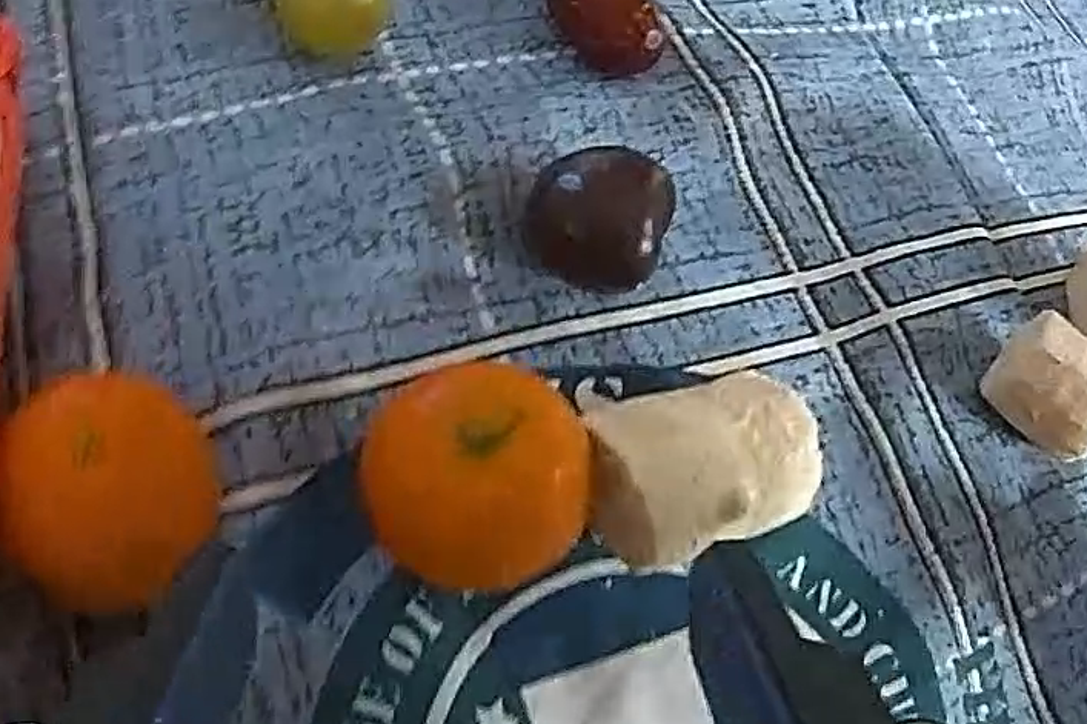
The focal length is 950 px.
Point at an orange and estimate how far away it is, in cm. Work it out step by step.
Location: (478, 457)
Opposite edges: (360, 476), (588, 476)
Apparent size = 588 - 360 = 228 px
True size: about 3.4 cm
Distance from the camera = focal length * true size / apparent size = 950 * 3.4 / 228 = 14.2 cm
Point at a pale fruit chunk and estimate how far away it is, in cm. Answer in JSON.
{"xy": [1050, 386], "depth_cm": 17.0}
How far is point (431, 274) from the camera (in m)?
0.18
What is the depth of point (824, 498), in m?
0.17
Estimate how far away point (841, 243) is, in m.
0.20
